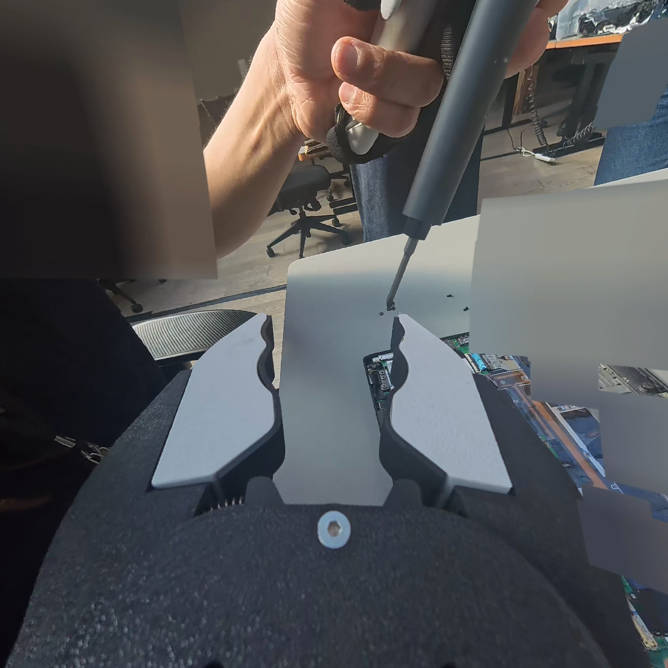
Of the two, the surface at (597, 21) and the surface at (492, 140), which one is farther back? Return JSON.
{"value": "surface at (492, 140)"}
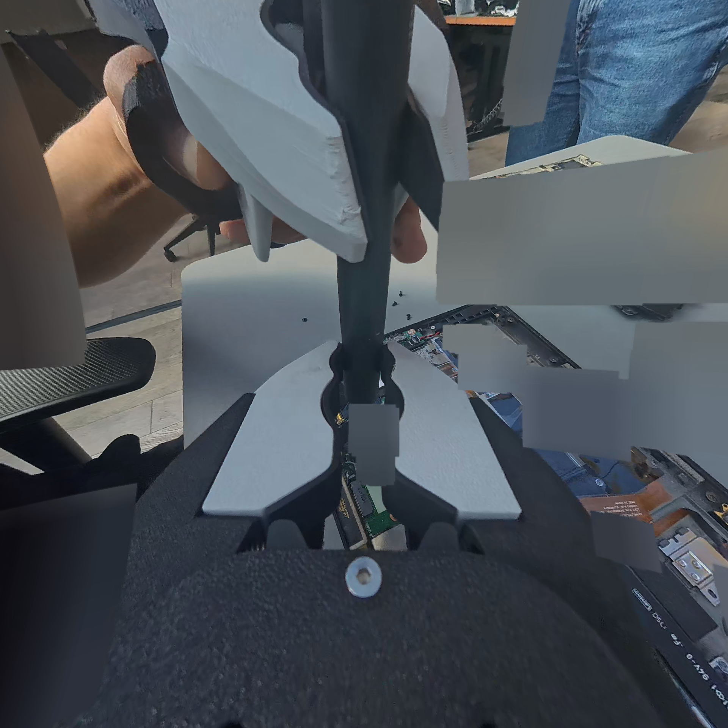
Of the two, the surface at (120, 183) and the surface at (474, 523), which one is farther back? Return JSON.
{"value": "surface at (120, 183)"}
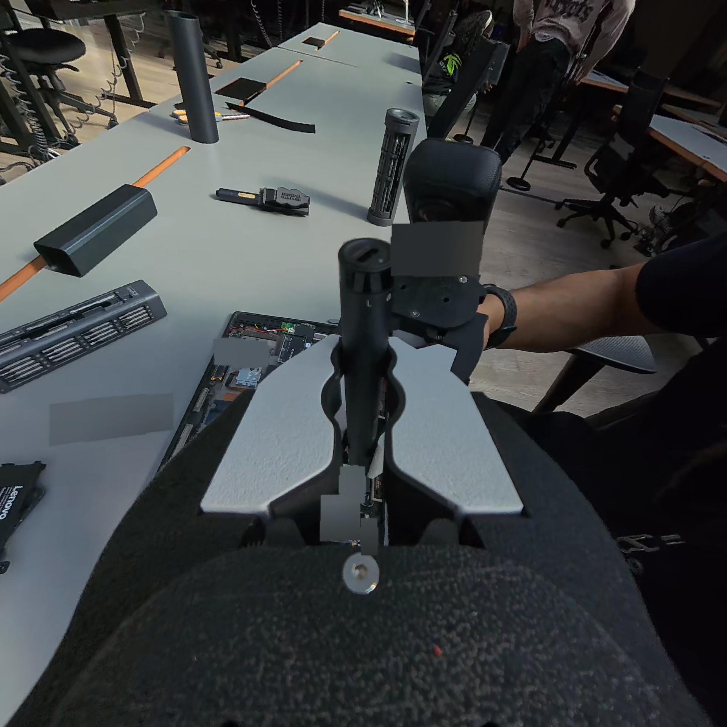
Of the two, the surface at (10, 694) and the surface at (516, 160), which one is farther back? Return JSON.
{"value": "surface at (516, 160)"}
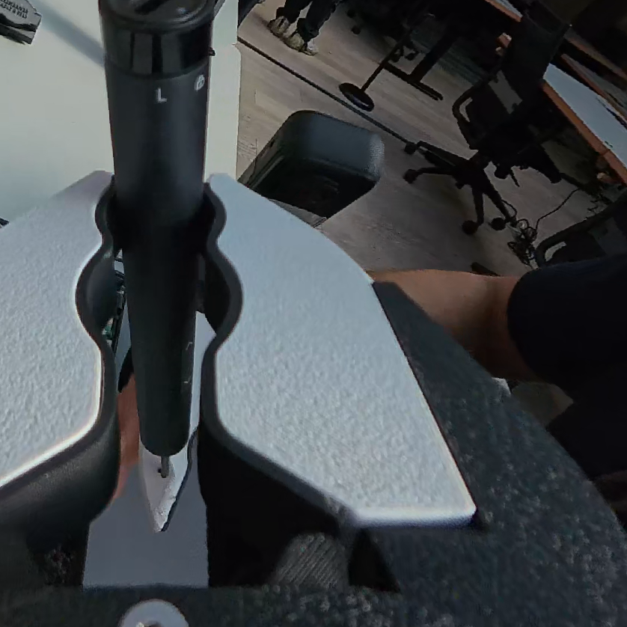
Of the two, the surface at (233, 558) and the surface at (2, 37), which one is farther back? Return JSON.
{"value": "surface at (2, 37)"}
